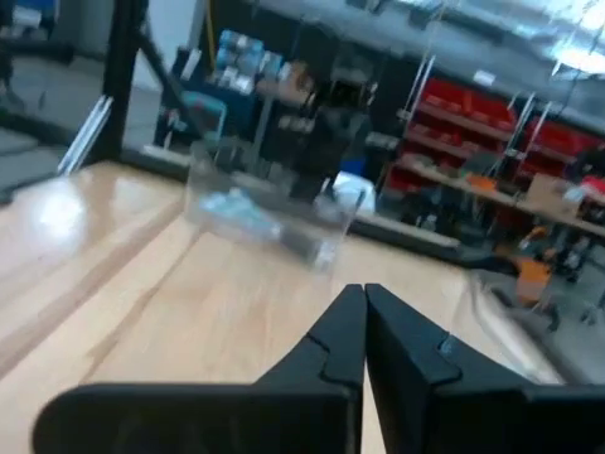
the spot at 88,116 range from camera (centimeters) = 66.8
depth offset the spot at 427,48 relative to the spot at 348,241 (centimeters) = 320.8
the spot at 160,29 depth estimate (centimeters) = 332.8
